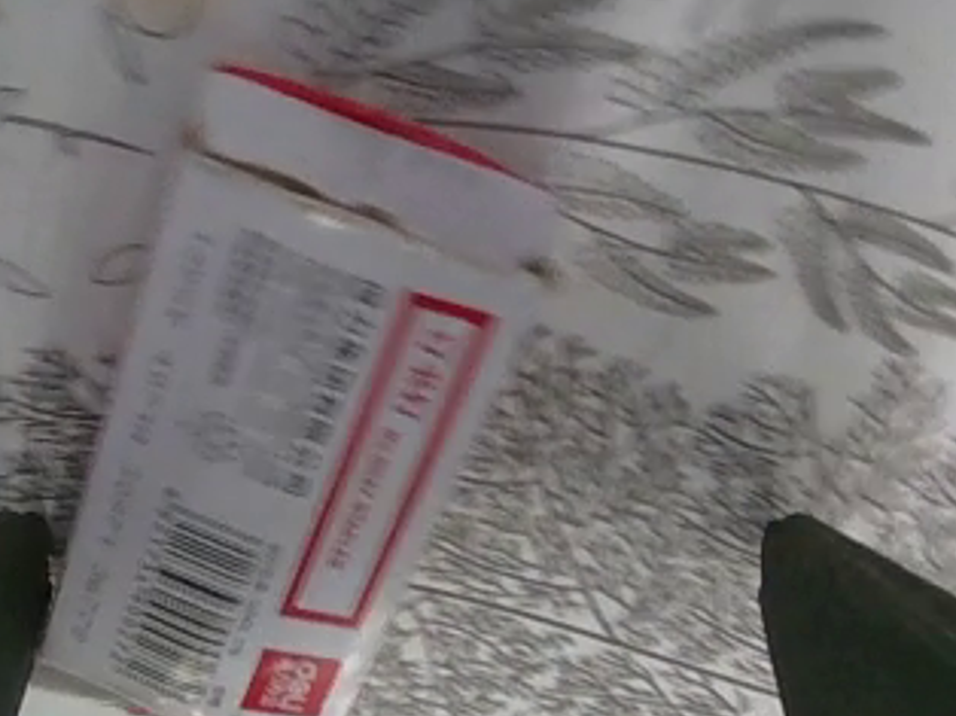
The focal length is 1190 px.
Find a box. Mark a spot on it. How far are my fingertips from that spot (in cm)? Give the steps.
Where the fingertips would meet: pixel (396, 530), depth ~ 14.9 cm
Box: pixel (348, 266), depth ~ 12.2 cm
Ahead = object depth - fingertip depth = 12.2 - 14.9 = -2.7 cm
Right of the fingertips ~ -0.4 cm
Down from the fingertips ~ -3.0 cm
Straight-line distance = sqrt(ahead**2 + right**2 + down**2) = sqrt((-2.7)**2 + (-0.4)**2 + (-3.0)**2) = 4.1 cm
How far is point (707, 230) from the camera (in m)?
0.133
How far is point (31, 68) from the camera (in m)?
0.121
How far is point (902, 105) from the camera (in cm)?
12.6
